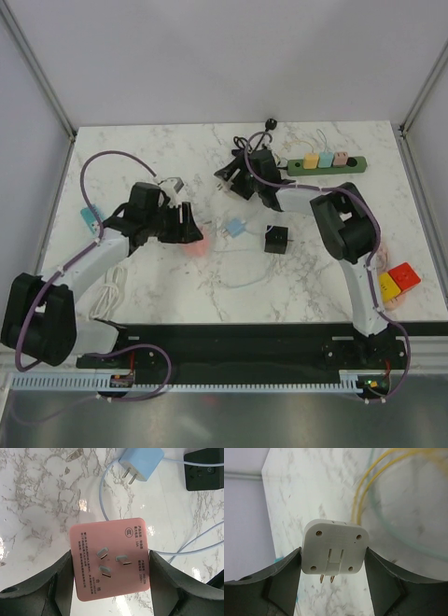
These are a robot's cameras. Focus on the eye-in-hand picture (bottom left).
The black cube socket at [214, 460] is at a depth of 241 mm.
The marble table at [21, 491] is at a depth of 192 mm.
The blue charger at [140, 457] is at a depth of 214 mm.
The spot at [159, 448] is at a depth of 225 mm.
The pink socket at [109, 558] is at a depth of 135 mm.
